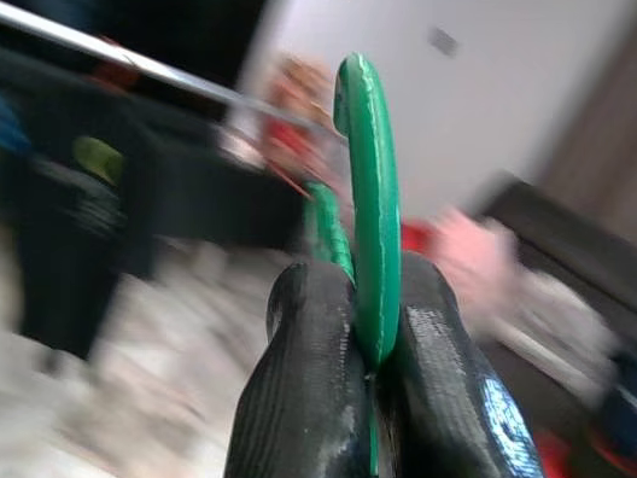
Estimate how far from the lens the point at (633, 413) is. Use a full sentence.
From the lens, the point at (633, 413) is about 0.862 m away.
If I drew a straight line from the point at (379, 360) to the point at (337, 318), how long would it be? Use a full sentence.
In the real scene, the point at (379, 360) and the point at (337, 318) are separated by 0.008 m, point to point.
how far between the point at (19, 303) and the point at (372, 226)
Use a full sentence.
The distance separating the point at (19, 303) and the point at (372, 226) is roughly 1.133 m.
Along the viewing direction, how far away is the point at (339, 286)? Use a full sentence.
In camera coordinates, the point at (339, 286) has a depth of 0.077 m.
